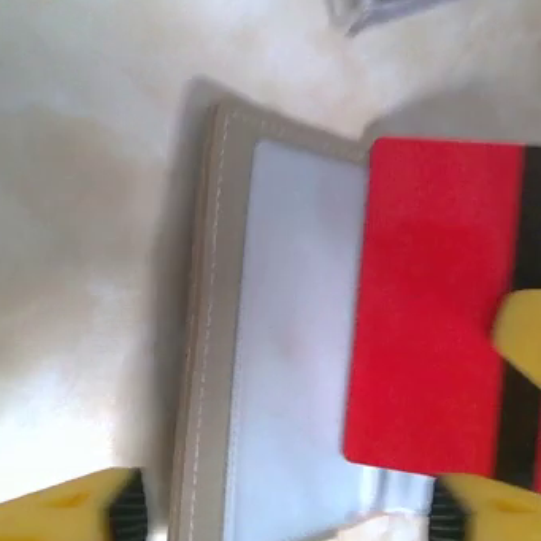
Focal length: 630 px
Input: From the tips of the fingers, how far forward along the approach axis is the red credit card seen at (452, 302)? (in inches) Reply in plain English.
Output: In the gripper's forward direction, the gap from the tips to the red credit card seen at (452, 302) measures 2.6 in.
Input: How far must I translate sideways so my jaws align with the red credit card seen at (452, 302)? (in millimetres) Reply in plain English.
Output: The horizontal offset in the image from the tool tip to the red credit card seen at (452, 302) is 41 mm to the right.
